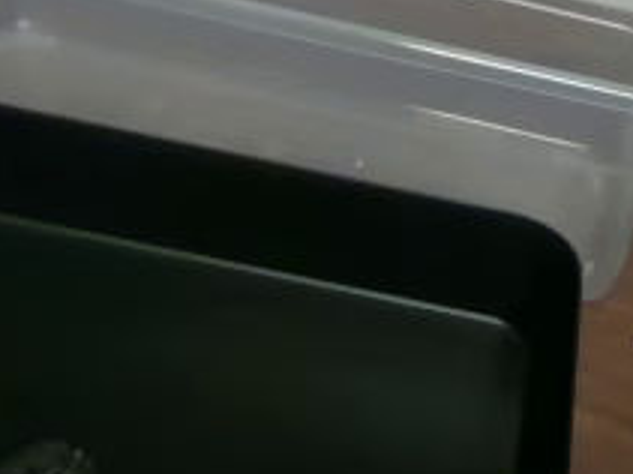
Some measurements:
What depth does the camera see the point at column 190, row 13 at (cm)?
~32 cm
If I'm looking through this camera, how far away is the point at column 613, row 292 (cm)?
~37 cm
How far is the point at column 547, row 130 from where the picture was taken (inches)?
~12 in
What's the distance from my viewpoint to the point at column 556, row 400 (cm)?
~29 cm
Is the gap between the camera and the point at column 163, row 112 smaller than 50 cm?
yes
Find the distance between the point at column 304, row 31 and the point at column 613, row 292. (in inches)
~6 in
